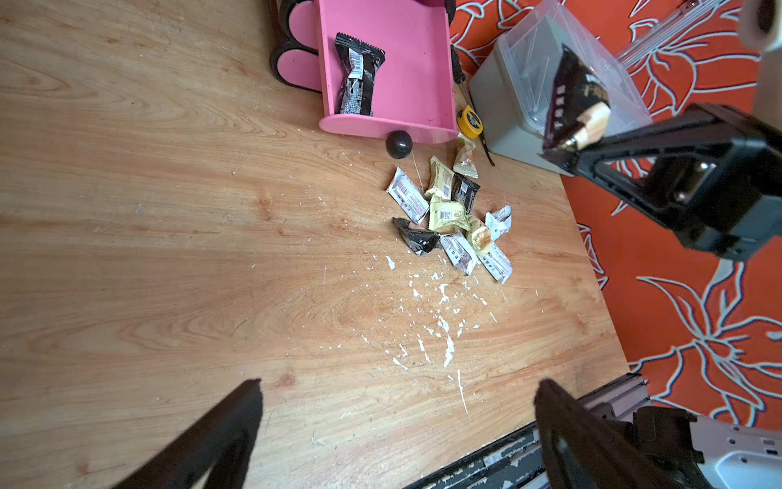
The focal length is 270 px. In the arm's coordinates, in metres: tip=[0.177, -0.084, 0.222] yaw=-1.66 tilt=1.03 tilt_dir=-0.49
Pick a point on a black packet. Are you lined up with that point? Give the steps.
Black packet: pixel (362, 58)
Going straight down, the gripper lands at: (274, 380)
Error right in the picture ≈ 0.022 m
Error up in the picture ≈ 0.317 m
Picture right, in the arm's axes = (cos(yaw), sin(yaw)) = (cos(-1.66), sin(-1.66)) = (-0.089, -0.996)
Picture up, in the arm's axes = (-sin(yaw), cos(yaw)) = (0.996, -0.089)
Move = error right × picture right + error up × picture up = 0.022 × (-0.089, -0.996) + 0.317 × (0.996, -0.089) = (0.314, -0.050) m
New position = tip + move = (0.177, -0.084) + (0.314, -0.050) = (0.491, -0.134) m
Length of the move = √(0.314² + (-0.050)²) = 0.318 m
Lined up (within 0.02 m)? 0.318 ≥ 0.02, so no
